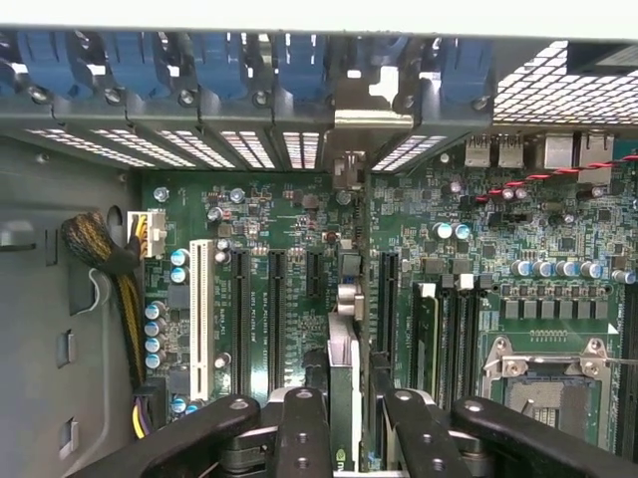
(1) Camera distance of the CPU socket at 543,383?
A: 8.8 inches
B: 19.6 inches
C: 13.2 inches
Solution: A: 8.8 inches
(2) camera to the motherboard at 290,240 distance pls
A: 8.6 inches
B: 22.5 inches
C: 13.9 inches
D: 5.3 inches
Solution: A: 8.6 inches
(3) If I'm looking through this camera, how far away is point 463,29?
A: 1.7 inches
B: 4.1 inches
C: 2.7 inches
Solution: C: 2.7 inches
